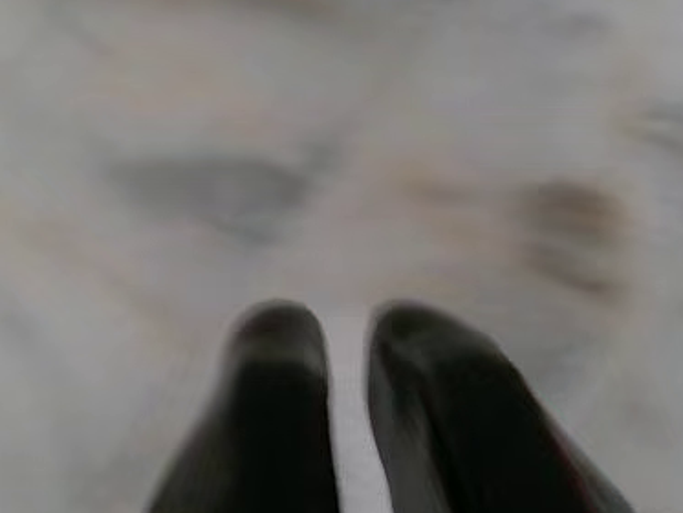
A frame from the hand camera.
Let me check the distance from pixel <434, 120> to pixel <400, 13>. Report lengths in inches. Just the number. 4.8
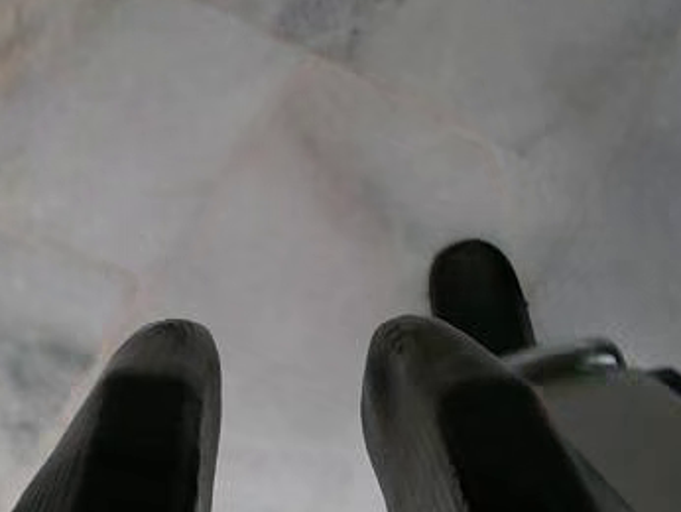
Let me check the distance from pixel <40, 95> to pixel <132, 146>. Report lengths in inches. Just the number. 3.6
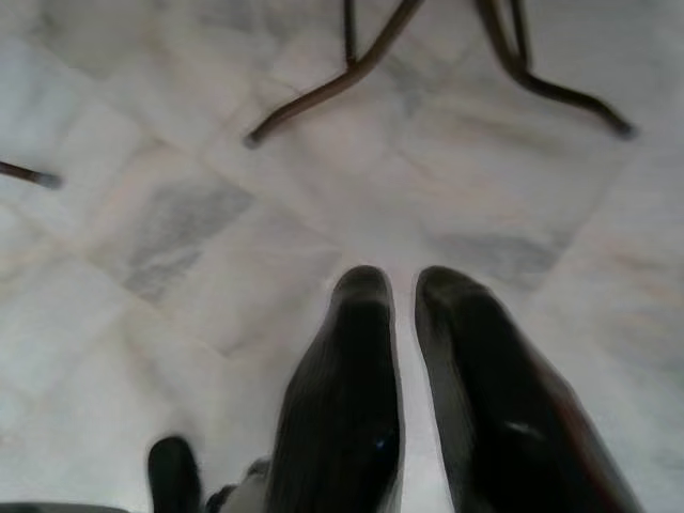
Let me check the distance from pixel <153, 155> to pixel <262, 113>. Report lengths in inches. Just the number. 8.8
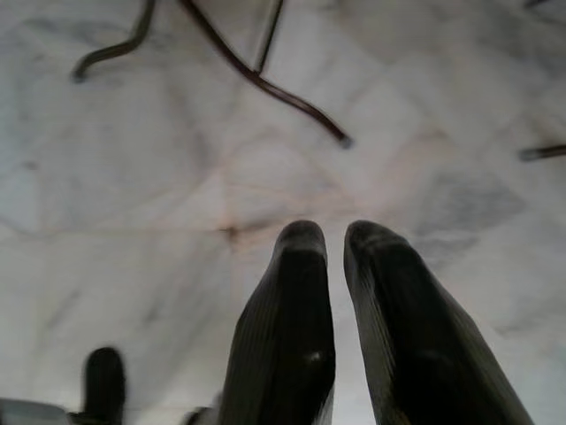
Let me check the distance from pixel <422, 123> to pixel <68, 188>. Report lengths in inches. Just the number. 32.1
